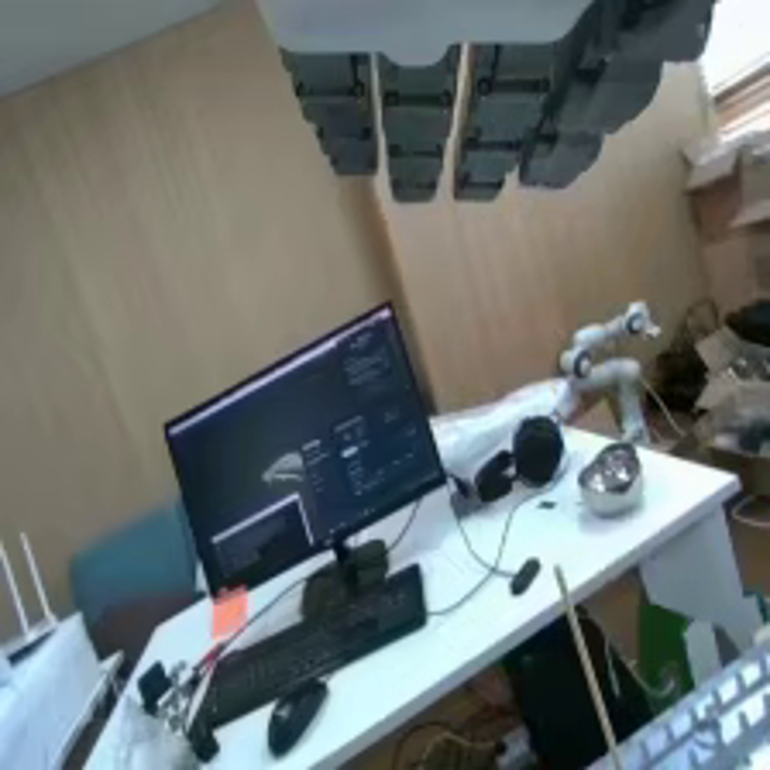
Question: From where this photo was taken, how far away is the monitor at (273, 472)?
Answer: It's roughly 101.5 centimetres from the lens.

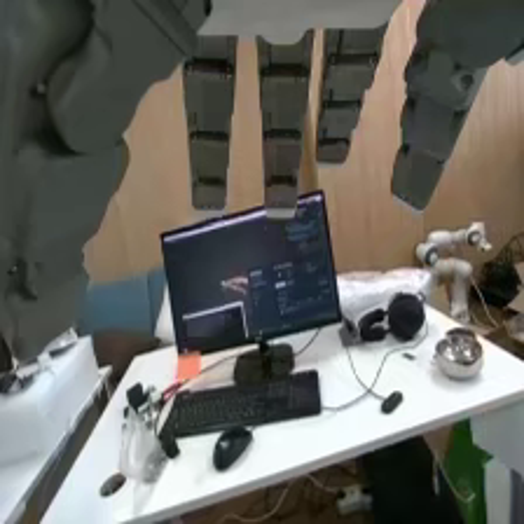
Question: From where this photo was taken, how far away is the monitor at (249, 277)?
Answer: It's roughly 103.3 centimetres from the lens.

